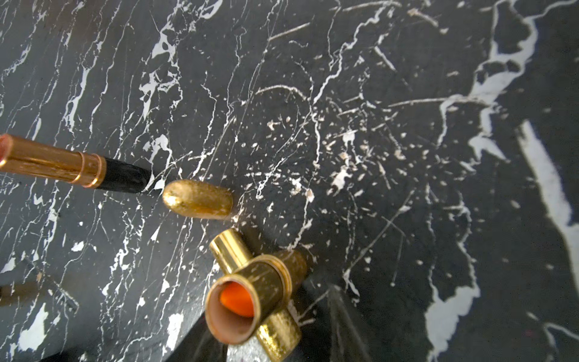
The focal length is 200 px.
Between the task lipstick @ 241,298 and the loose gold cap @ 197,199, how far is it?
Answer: Around 5.1 cm, point to point.
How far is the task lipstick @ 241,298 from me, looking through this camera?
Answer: 6.2 cm from the camera.
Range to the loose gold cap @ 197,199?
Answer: About 9.7 cm from the camera.
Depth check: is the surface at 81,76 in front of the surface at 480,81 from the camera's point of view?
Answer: no
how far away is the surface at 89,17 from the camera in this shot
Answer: 21.5 cm or so.
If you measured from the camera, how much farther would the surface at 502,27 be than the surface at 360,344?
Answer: About 3.1 cm further away.
